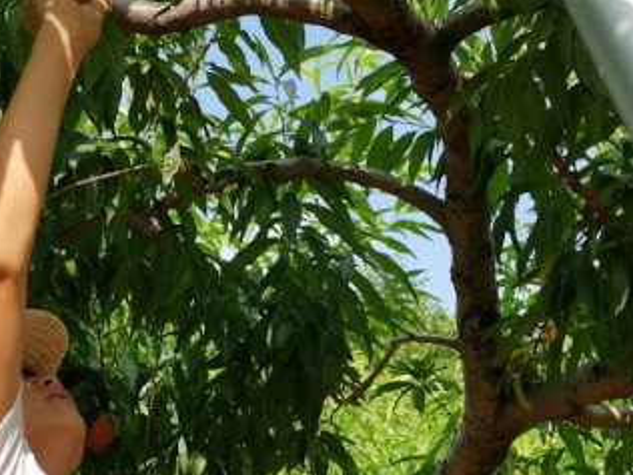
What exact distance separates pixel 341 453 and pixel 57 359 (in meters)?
1.62

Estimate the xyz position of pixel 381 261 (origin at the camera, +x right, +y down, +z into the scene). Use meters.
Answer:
(0.16, 0.06, 3.74)

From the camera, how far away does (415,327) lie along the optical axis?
4521mm

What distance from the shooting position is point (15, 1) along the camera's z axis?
1980 mm

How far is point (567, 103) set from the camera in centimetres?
213

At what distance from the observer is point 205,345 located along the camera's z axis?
3535mm

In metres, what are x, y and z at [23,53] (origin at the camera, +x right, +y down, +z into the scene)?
(-0.40, -0.25, 2.00)

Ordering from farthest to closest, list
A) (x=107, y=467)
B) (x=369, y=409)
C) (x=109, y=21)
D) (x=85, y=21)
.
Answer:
(x=369, y=409)
(x=107, y=467)
(x=109, y=21)
(x=85, y=21)

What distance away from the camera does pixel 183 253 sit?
318 centimetres

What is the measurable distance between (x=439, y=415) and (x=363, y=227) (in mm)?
2617

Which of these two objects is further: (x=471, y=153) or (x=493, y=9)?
(x=471, y=153)

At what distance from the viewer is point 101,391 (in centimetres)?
342

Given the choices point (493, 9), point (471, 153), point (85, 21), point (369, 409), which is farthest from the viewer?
point (369, 409)

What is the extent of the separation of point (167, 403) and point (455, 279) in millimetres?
1036

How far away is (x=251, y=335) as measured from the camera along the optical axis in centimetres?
330

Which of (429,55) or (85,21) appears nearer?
(85,21)

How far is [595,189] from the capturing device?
2461mm

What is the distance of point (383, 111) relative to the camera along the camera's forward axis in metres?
3.43

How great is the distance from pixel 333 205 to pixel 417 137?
250mm

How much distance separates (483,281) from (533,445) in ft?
8.80

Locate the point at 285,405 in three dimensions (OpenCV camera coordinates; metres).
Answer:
(-0.07, 0.38, 3.33)

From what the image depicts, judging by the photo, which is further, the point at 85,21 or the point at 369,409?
the point at 369,409

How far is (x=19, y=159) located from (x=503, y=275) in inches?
124
